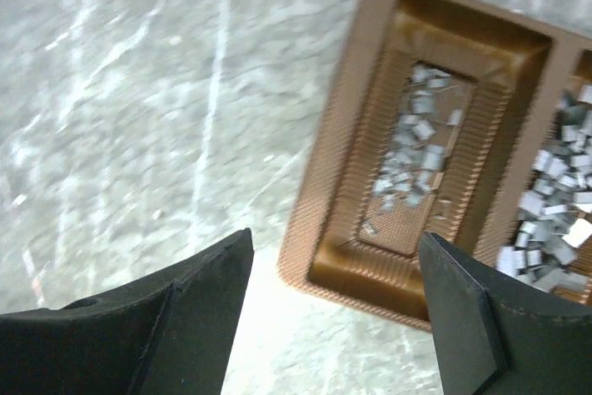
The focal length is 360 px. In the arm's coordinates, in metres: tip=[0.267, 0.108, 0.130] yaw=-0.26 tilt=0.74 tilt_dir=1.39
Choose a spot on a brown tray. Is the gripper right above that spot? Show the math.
Brown tray: at (511, 57)
Going straight down, the gripper lands at: (354, 198)
Offset right in the picture ≈ 0.107 m
Offset up in the picture ≈ 0.097 m
Picture right, in the arm's axes = (cos(yaw), sin(yaw)) = (cos(-0.26), sin(-0.26)) = (0.966, -0.257)
Picture up, in the arm's axes = (-sin(yaw), cos(yaw)) = (0.257, 0.966)
Move = offset right · picture right + offset up · picture up = 0.107 · (0.966, -0.257) + 0.097 · (0.257, 0.966) = (0.128, 0.066) m
Target = tip + move = (0.267, 0.108) + (0.128, 0.066) = (0.395, 0.174) m
Distance to move = √(0.128² + 0.066²) = 0.144 m
Lined up (within 0.02 m)? 0.144 ≥ 0.02, so no
